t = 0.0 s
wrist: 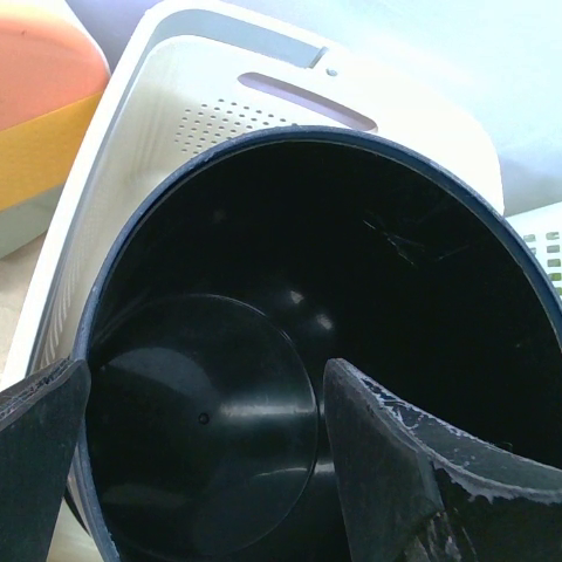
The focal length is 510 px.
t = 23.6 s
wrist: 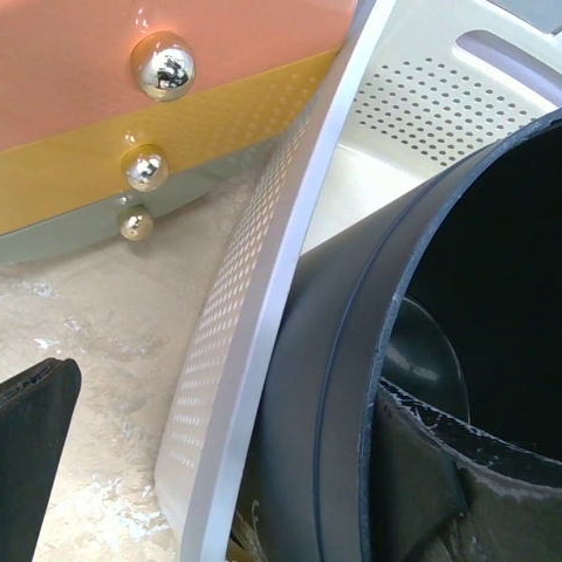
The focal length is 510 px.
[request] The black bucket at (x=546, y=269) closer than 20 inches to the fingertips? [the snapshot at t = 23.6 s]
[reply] yes
